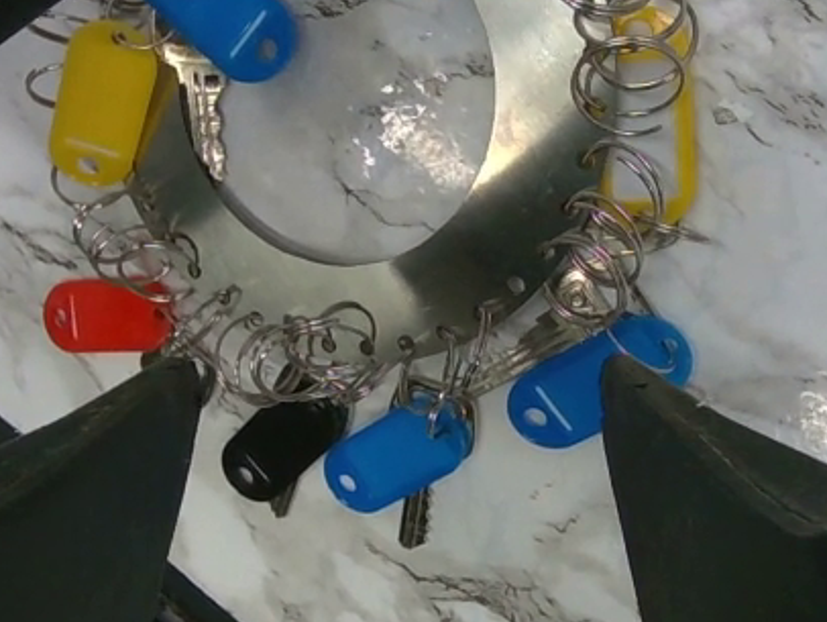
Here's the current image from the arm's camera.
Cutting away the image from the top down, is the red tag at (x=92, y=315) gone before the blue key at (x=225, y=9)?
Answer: No
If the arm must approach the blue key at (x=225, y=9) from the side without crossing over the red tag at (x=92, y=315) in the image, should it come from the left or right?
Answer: Right
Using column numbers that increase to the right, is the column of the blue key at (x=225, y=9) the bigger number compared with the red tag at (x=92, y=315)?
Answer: Yes
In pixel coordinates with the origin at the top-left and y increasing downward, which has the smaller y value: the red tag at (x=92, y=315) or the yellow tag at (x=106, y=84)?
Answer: The yellow tag
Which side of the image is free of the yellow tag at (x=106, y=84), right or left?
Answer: Right
